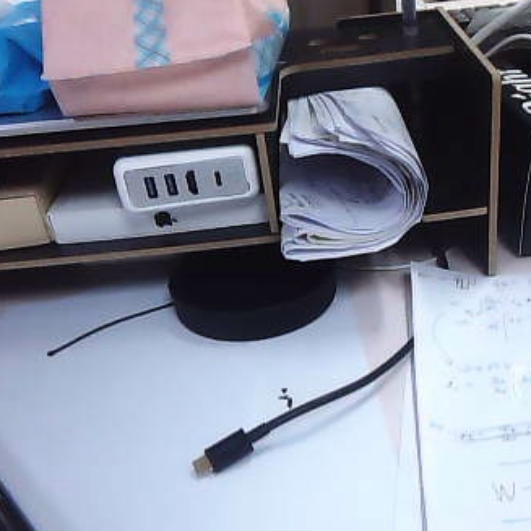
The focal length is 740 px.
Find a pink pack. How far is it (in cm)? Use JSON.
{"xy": [168, 21], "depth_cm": 37.0}
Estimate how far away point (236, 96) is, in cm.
38.1
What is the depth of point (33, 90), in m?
0.39
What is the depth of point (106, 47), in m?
0.37
